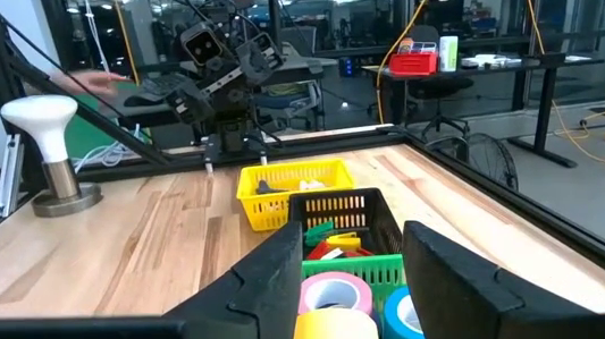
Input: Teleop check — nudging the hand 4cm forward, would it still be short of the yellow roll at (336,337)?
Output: yes
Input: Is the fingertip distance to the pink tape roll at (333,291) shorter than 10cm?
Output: no
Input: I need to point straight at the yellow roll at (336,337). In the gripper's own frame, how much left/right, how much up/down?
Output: 0.2cm to the left and 10.5cm down
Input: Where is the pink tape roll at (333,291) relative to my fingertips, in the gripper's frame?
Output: 0.2cm to the left, 13.2cm down and 14.1cm forward
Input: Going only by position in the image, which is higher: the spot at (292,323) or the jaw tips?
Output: the jaw tips
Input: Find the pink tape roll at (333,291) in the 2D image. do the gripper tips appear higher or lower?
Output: higher
